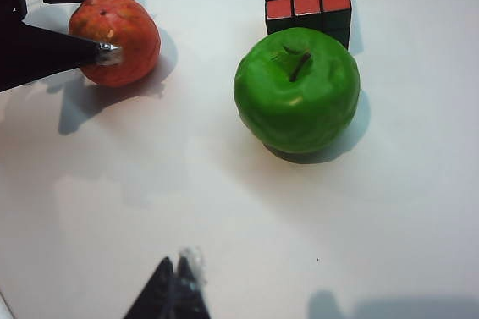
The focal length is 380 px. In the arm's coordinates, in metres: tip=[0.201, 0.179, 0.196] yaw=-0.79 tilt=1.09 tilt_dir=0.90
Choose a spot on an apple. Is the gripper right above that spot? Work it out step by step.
Apple: at (297, 81)
Where the gripper would land: (263, 310)
Gap right in the picture ~ 0.035 m
Gap up in the picture ~ 0.116 m
Picture right, in the arm's axes = (cos(yaw), sin(yaw)) = (cos(-0.79), sin(-0.79)) = (0.704, -0.710)
Picture up, in the arm's axes = (-sin(yaw), cos(yaw)) = (0.710, 0.704)
Move = gap right * picture right + gap up * picture up = 0.035 * (0.704, -0.710) + 0.116 * (0.710, 0.704) = (0.107, 0.057) m
Target = tip + move = (0.201, 0.179) + (0.107, 0.057) = (0.308, 0.236) m
Distance to move = sqrt(0.107**2 + 0.057**2) = 0.121 m
Lined up (within 0.02 m)? 0.121 >= 0.02, so no
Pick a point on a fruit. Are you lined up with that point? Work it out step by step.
Fruit: at (109, 18)
Where the gripper would land: (263, 310)
Gap right in the picture ~ -0.100 m
Gap up in the picture ~ 0.195 m
Picture right, in the arm's axes = (cos(yaw), sin(yaw)) = (cos(-0.79), sin(-0.79)) = (0.704, -0.710)
Picture up, in the arm's axes = (-sin(yaw), cos(yaw)) = (0.710, 0.704)
Move = gap right * picture right + gap up * picture up = -0.100 * (0.704, -0.710) + 0.195 * (0.710, 0.704) = (0.068, 0.208) m
Target = tip + move = (0.201, 0.179) + (0.068, 0.208) = (0.269, 0.387) m
Distance to move = sqrt(0.068**2 + 0.208**2) = 0.219 m
Lined up (within 0.02 m)? 0.219 >= 0.02, so no
